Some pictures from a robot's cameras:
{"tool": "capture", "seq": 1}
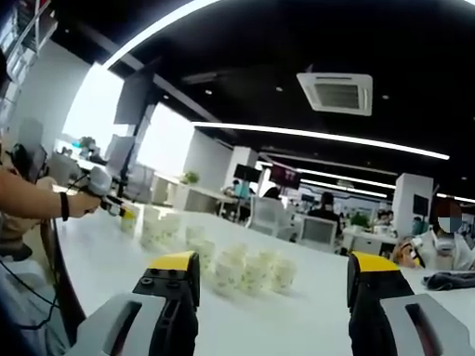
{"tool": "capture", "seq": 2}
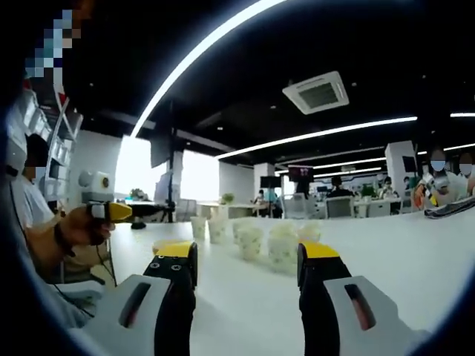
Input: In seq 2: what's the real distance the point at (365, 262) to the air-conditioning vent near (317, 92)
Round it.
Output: ~2.5 m
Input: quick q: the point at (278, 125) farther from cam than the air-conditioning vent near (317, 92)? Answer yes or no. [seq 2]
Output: yes
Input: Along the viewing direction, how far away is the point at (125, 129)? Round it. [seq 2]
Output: ~3.8 m
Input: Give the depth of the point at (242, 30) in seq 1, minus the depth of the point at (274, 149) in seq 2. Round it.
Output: -3.5 m
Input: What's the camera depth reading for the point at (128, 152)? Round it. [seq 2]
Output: ~4.0 m
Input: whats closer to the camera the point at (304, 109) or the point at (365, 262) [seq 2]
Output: the point at (365, 262)
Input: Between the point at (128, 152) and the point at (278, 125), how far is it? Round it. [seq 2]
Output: ~4.6 m
